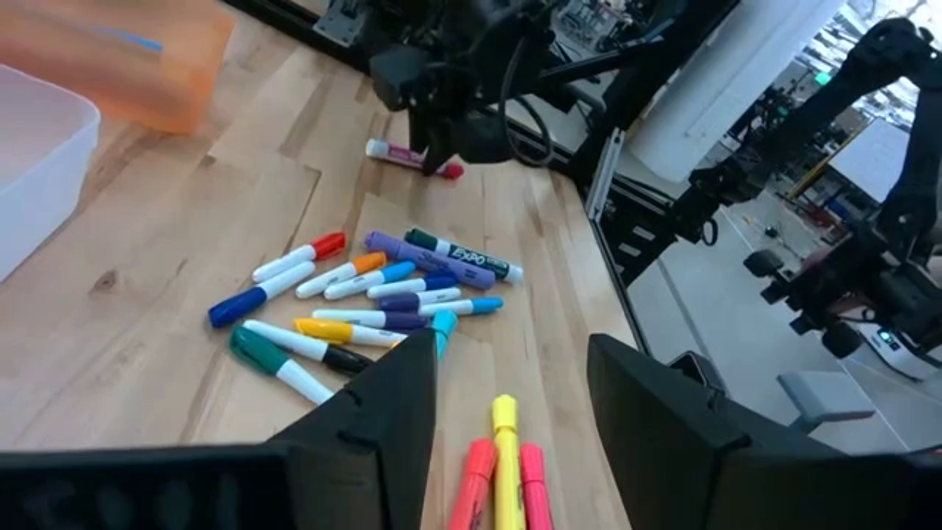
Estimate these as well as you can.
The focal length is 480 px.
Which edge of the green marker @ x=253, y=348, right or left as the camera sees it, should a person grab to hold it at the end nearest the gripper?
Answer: right
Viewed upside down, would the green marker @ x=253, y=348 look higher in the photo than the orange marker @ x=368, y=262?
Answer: yes
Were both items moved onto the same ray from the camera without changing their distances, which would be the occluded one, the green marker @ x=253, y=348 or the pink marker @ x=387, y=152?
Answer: the pink marker
